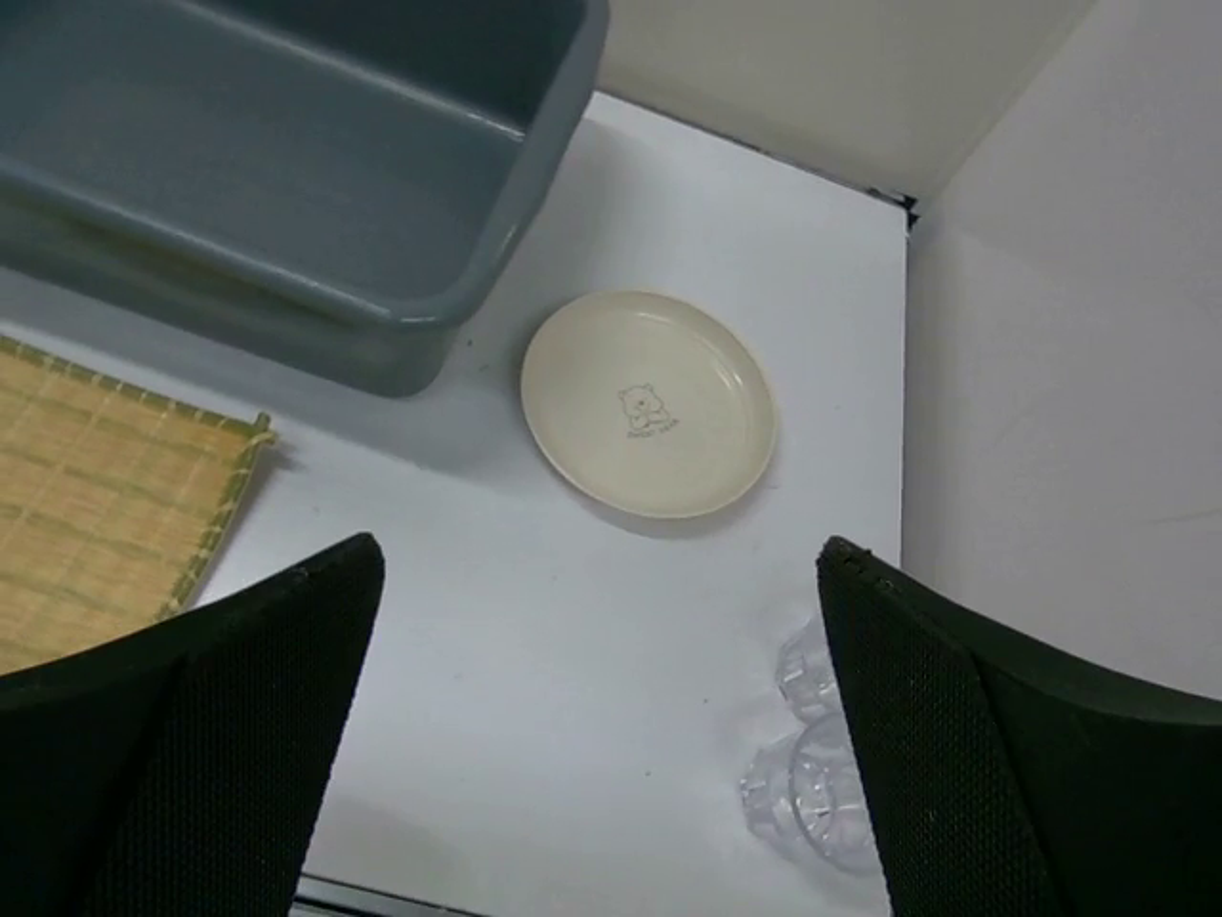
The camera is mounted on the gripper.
Prompt: Measured side to side, is the cream-white plate larger than 37 centimetres? Yes or no?
Response: no

Prompt: How far is the plastic bin from where the picture was taken?
Response: Estimated at 58.7 centimetres.

